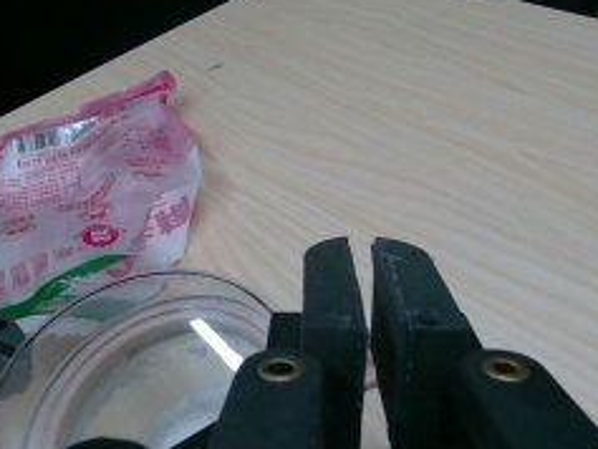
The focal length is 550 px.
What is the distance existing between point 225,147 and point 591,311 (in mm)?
254

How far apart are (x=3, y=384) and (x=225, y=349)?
0.061 metres

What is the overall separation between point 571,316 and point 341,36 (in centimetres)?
32.3

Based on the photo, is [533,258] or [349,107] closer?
[533,258]

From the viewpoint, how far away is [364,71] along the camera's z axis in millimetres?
430

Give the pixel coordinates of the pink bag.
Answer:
(89,195)

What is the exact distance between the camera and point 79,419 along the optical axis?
0.150 m

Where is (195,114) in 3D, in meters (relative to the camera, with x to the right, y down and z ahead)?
(-0.080, -0.085, 0.433)

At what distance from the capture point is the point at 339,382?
77 mm

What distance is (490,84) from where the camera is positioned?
15.19 inches

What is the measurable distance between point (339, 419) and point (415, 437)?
0.011 m

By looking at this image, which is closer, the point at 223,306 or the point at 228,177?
the point at 223,306

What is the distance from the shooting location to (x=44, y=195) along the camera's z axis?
347 millimetres

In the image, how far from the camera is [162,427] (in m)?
0.159

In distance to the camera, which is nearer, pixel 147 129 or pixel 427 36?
pixel 147 129

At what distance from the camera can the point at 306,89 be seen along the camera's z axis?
0.428 meters

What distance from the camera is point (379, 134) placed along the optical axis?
0.368 metres

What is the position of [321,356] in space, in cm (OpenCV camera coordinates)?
(0.3, 1.9, 7.8)
